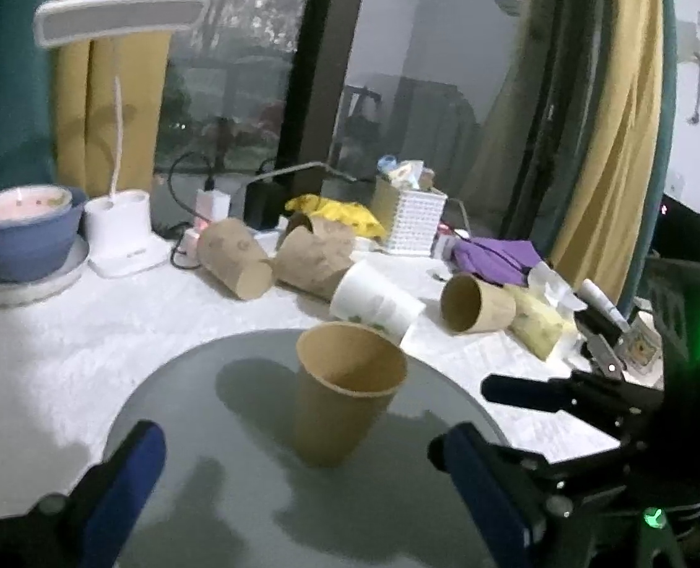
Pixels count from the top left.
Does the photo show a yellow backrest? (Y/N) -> N.
